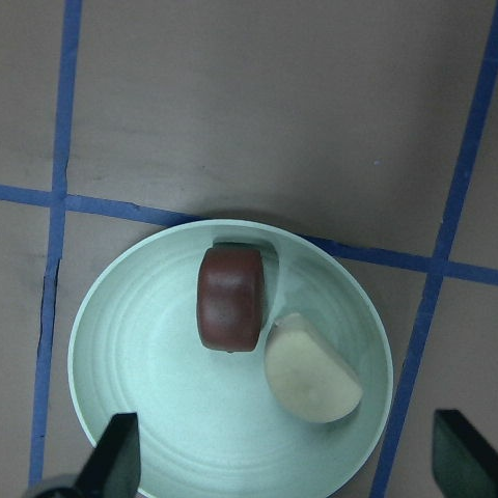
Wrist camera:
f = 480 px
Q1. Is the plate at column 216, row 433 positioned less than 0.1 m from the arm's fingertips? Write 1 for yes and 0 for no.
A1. 0

